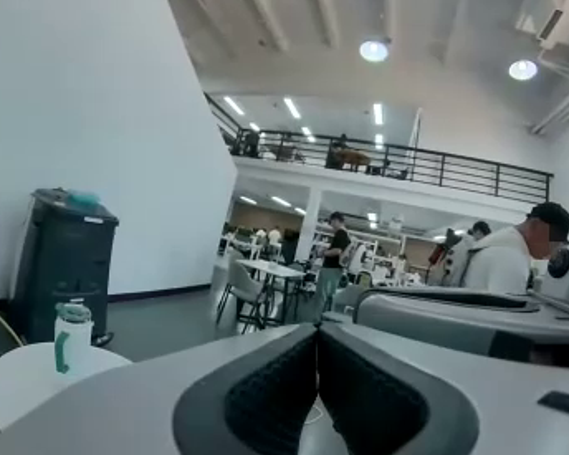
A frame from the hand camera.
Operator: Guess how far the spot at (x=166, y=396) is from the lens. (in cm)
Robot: 6 cm
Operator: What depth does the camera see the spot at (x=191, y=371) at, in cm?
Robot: 7 cm
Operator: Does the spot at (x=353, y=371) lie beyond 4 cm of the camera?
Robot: yes
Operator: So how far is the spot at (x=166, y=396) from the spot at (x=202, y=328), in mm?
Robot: 2741 mm
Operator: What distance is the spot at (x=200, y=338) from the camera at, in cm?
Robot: 231 cm
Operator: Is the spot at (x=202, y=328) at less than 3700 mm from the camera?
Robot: yes
